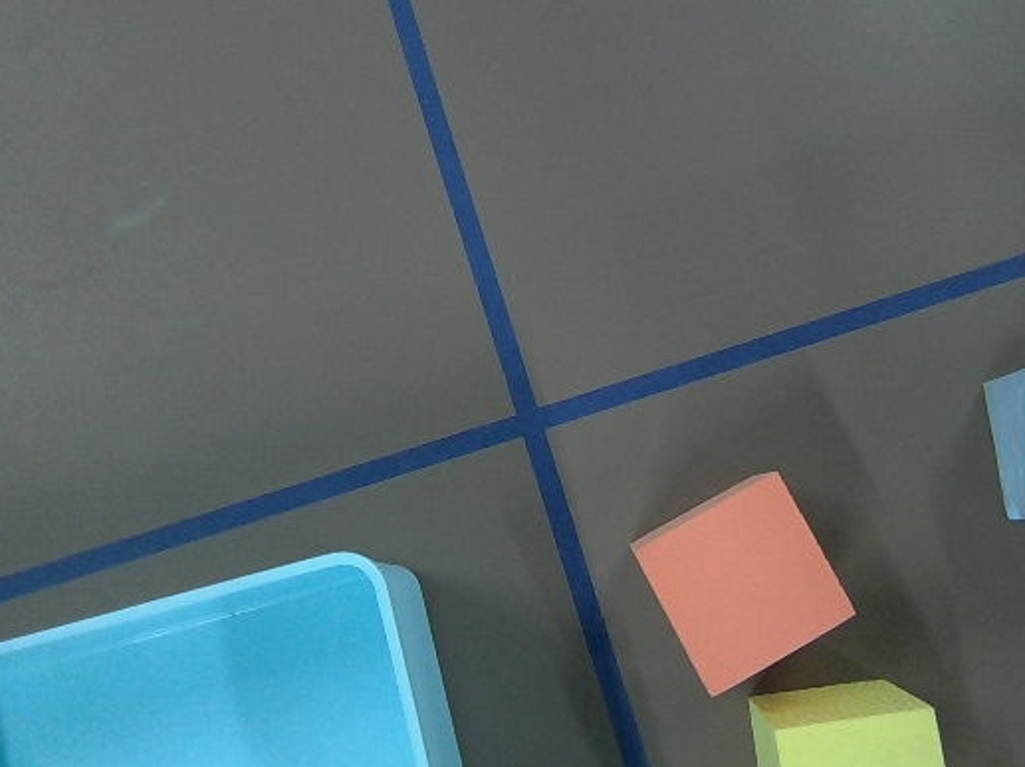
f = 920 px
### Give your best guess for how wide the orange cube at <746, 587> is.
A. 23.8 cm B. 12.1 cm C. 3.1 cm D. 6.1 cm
D.

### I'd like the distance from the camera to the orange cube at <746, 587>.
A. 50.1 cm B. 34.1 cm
B.

